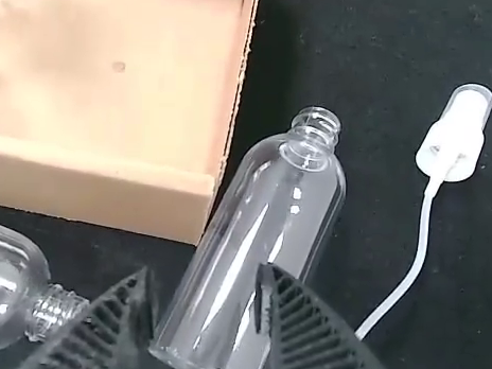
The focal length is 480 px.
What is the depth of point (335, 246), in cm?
19.7
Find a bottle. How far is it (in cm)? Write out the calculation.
Position in the image: (281, 201)
Edge pixels: (210, 223), (312, 267)
Apparent span = √((312 - 210)² + (267 - 223)²) = 111 px
Physical span ≈ 3.8 cm
Depth = focal length × physical span / apparent span = 480 × 3.8 / 111 = 16.4 cm
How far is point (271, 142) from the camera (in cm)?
17.7
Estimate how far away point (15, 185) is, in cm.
17.0
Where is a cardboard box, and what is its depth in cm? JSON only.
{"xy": [95, 116], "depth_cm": 21.0}
